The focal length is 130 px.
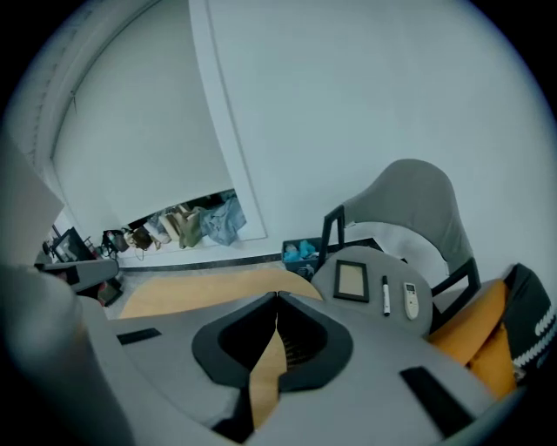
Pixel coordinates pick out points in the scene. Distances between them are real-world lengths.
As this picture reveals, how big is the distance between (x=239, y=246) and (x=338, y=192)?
811mm

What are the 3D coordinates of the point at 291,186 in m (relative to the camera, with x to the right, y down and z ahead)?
(0.080, -0.232, 0.760)

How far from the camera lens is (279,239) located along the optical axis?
0.984 metres

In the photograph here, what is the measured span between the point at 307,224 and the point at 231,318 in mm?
880

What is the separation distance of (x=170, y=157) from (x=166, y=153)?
0.042 m

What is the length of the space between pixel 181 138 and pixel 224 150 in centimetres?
46.0

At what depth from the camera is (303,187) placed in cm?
76.3

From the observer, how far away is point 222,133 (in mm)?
566

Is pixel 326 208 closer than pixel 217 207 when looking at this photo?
Yes

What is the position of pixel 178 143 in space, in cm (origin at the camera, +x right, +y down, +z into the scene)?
(-70.7, -59.0, 71.9)

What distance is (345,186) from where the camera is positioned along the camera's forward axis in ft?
2.485

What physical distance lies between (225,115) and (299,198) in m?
0.612

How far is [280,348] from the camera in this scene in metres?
0.283

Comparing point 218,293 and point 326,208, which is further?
point 326,208

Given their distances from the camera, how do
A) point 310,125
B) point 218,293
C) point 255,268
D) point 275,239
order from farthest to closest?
point 255,268 > point 275,239 > point 310,125 > point 218,293

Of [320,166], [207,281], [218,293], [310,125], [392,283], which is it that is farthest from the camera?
[320,166]

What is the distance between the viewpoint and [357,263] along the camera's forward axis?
449 millimetres

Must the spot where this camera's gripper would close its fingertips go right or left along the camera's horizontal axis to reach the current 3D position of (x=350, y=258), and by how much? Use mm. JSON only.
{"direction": "right", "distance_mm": 295}

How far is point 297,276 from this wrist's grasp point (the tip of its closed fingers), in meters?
0.381

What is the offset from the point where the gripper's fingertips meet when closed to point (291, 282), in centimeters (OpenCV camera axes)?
(5.5, 14.5, 33.6)

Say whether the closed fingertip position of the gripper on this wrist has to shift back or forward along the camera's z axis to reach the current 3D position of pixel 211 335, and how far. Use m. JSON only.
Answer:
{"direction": "back", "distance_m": 0.059}

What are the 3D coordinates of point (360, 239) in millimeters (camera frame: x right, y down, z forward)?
(690, 107, 1004)

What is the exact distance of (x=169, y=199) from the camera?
3.114 feet

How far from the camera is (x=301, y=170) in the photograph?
705 millimetres

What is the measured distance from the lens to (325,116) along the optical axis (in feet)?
1.766

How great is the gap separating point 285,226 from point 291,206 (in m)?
0.158

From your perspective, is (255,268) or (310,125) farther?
(255,268)
